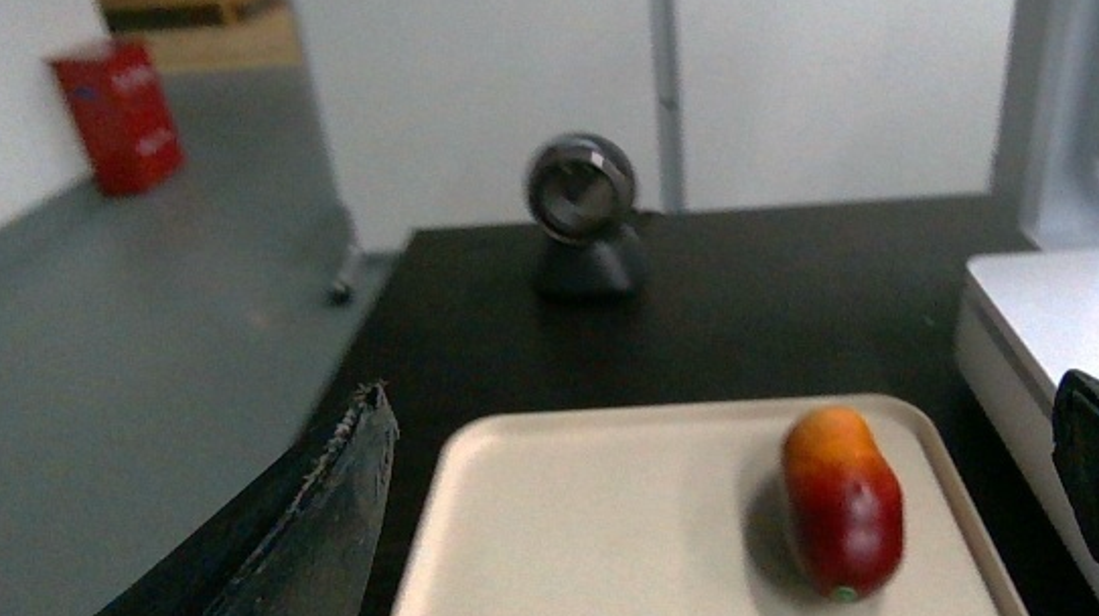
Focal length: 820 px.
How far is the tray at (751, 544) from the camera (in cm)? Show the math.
Physical size ≈ 30.5 cm
Edges: (414, 544), (990, 544)
Apparent size = 990 - 414 = 576 px
Depth = focal length · physical size / apparent size = 820 · 30.5 / 576 = 43.4 cm
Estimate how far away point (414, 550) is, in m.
0.459
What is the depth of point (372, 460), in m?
0.094
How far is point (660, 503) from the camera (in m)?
0.476
